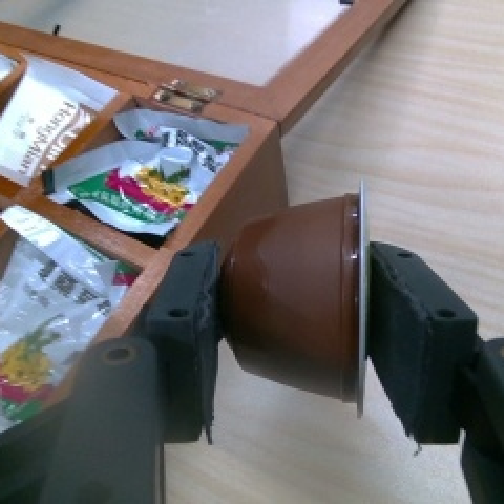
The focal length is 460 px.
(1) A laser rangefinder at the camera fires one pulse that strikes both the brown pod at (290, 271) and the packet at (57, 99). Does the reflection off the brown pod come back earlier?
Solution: Yes
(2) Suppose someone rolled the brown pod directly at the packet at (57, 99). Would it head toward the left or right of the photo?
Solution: Left
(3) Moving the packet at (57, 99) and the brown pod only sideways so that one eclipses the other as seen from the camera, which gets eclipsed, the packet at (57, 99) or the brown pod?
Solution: The packet
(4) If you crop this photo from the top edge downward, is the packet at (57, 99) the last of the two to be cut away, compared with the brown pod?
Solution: No
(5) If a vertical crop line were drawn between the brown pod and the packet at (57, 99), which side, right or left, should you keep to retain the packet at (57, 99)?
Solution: Left
